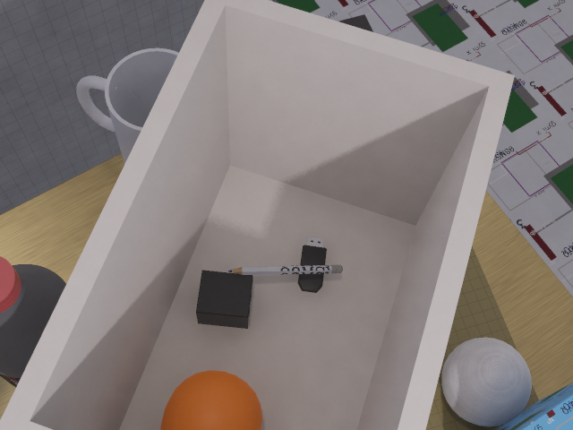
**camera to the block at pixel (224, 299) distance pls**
The depth is 23.4 inches.

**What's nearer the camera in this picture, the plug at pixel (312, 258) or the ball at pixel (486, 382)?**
Pretty sure it's the ball.

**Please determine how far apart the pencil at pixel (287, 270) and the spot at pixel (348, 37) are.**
That's roughly 8.1 inches.

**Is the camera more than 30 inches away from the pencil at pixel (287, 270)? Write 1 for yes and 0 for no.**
0

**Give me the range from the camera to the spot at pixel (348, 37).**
That's 18.8 inches.

